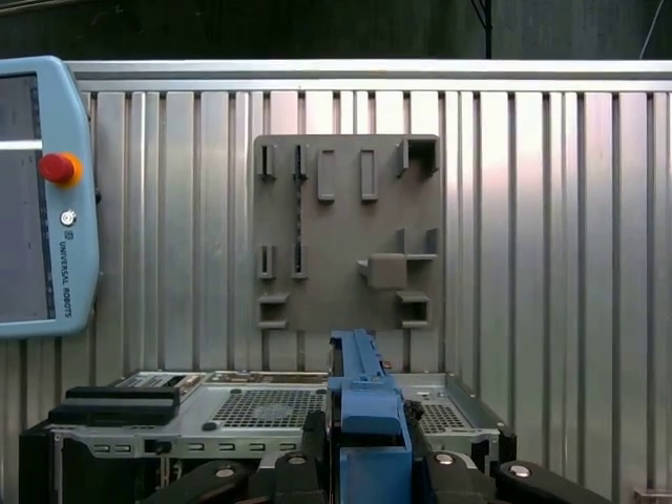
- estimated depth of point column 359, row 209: 46 centimetres.
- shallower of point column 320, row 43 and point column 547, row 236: Point column 547, row 236.
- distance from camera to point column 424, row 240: 45 centimetres.
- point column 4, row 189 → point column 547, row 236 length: 59 centimetres.
